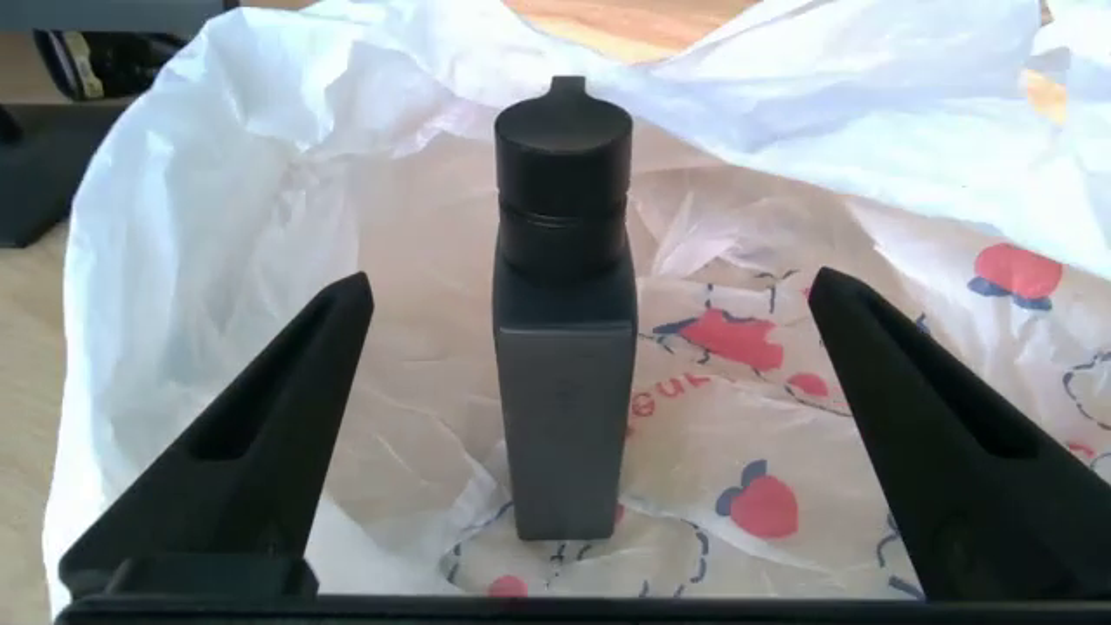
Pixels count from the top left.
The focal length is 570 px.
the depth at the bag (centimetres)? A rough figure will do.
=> 15
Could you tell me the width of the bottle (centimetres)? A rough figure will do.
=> 3
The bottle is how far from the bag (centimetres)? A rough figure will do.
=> 9
